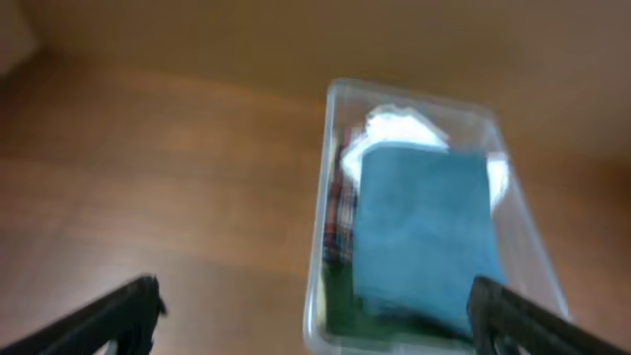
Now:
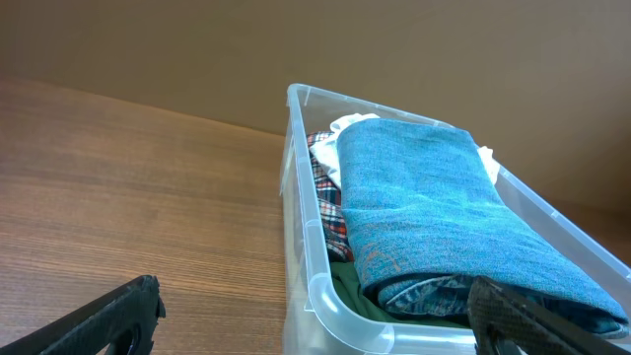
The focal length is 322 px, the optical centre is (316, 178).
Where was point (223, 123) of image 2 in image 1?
[279, 98]
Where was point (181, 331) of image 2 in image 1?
[246, 295]
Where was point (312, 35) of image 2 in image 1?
[358, 21]
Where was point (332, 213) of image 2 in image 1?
[351, 220]
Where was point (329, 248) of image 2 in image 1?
[339, 256]
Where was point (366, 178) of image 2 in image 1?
[373, 204]
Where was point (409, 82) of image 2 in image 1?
[459, 60]
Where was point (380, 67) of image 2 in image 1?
[428, 47]
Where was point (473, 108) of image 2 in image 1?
[531, 83]
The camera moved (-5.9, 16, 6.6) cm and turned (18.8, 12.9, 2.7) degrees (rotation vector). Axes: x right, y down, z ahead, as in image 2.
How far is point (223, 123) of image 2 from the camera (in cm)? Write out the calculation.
Same point in image 1: (279, 98)
Lens distortion: small
Corrected for the turn = (279, 98) rotated by (-18.8, -12.9, -2.7) degrees = (202, 208)
Disparity in y = 208 - 123 = 85 px
Pixels from centre = 208 - 178 = 30 px
Depth = (focal length × move down - pixels from centre × move ahead) / disparity = (322 × 16 - 30 × 6.6) / 85 = (5152 - 198) / 85 = 4954 / 85 = 58.3 cm
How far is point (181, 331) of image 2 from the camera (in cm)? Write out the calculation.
Same point in image 1: (246, 295)
Lens distortion: small
Corrected for the turn = (246, 295) rotated by (-18.8, -12.9, -2.7) degrees = (149, 463)
Disparity in y = 463 - 331 = 132 px
Pixels from centre = 463 - 178 = 285 px
Depth = (focal length × move down - pixels from centre × move ahead) / disparity = (322 × 16 - 285 × 6.6) / 132 = (5152 - 1881) / 132 = 3271 / 132 = 24.8 cm
